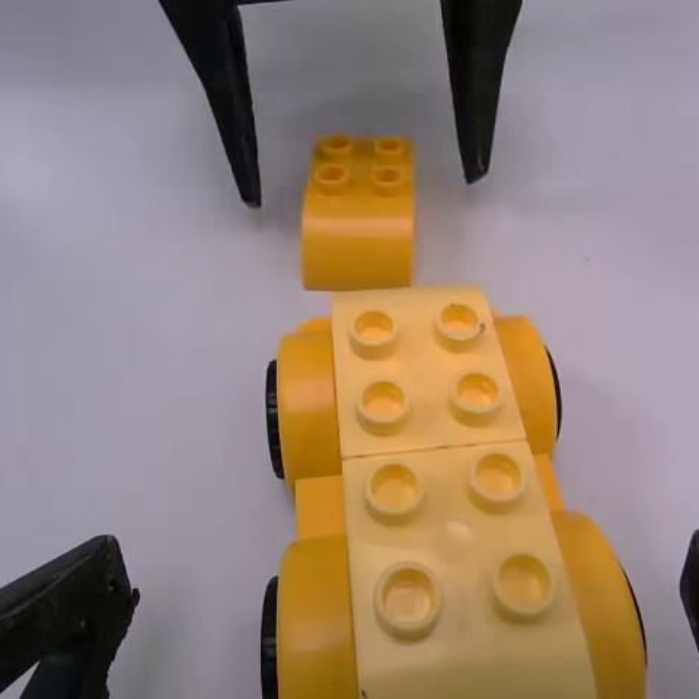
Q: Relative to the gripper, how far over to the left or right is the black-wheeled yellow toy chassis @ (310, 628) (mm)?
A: Left 14mm
